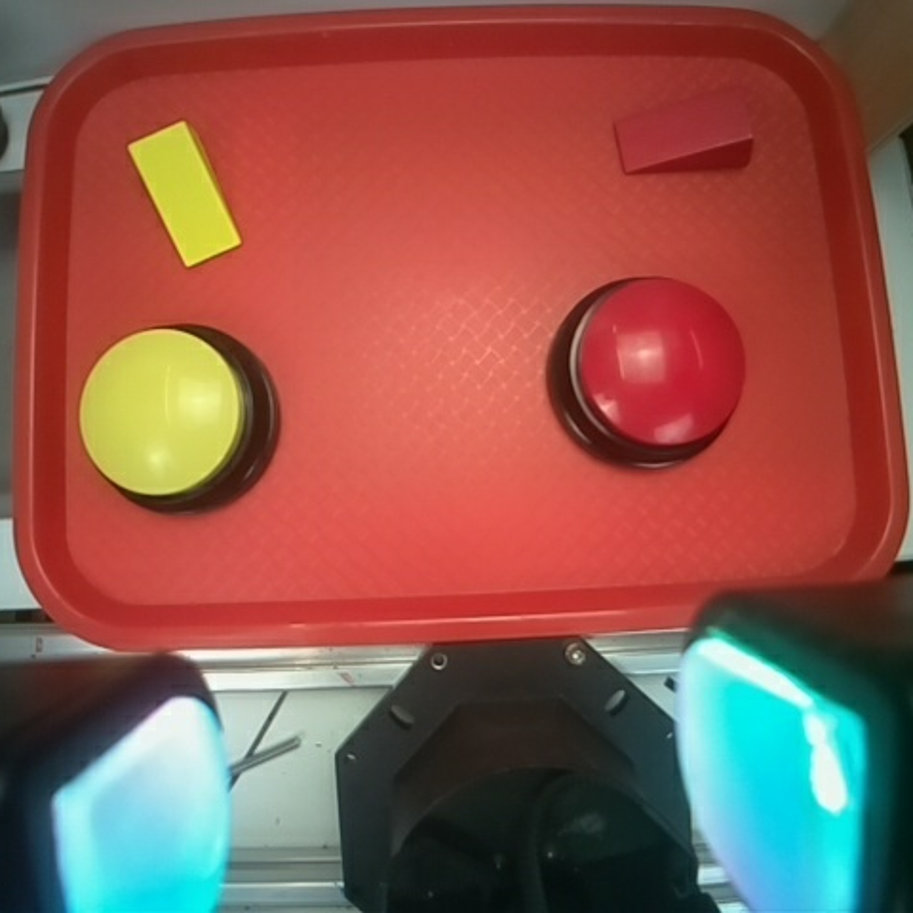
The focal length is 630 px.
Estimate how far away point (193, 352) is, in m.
0.273
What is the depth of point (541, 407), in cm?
30.2
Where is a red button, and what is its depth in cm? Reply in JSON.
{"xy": [655, 364], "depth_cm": 27.2}
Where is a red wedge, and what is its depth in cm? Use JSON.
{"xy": [685, 137], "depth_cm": 30.3}
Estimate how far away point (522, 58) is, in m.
0.318
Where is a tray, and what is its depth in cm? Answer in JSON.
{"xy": [436, 571], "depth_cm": 29.5}
